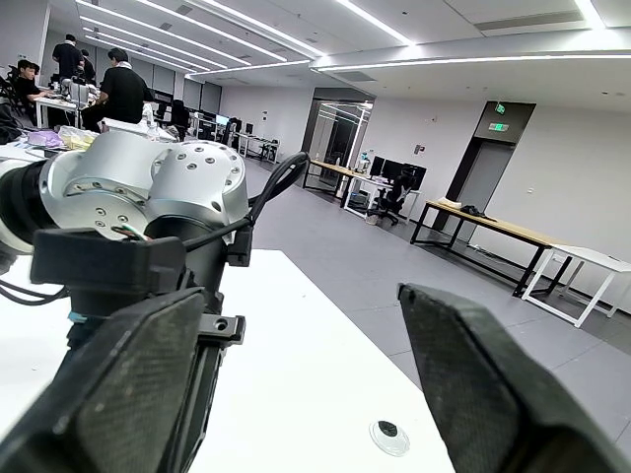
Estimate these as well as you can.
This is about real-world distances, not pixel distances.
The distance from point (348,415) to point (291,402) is 8 centimeters.
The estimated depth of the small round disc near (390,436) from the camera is 41 centimeters.
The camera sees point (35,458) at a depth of 5 centimeters.
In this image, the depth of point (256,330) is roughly 54 centimeters.
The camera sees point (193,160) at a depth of 21 centimeters.
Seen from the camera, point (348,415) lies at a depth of 42 centimeters.
